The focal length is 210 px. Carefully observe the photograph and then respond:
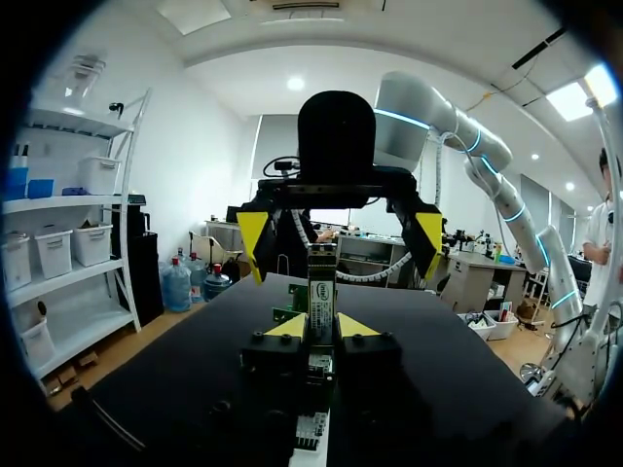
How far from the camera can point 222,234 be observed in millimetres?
3068

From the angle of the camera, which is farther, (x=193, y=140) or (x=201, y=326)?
(x=193, y=140)

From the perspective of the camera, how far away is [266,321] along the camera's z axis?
1.355ft

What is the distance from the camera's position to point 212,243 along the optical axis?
1850 mm

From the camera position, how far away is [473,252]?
2354 millimetres

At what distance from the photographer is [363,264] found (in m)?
2.84

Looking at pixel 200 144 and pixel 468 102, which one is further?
pixel 200 144

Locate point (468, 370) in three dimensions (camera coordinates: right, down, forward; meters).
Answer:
(0.281, 0.252, 0.251)

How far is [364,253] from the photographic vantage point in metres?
2.98

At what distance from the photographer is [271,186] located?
0.570ft

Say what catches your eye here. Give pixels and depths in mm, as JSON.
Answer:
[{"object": "optical module", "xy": [321, 277], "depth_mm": 107}]

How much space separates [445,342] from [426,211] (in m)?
0.40

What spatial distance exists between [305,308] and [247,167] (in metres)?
3.38

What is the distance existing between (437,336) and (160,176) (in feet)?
7.98

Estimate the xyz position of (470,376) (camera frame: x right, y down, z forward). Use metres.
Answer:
(0.273, 0.253, 0.233)

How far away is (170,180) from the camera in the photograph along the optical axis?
1748mm

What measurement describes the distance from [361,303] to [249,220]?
514 millimetres

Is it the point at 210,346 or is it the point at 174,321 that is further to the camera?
the point at 174,321
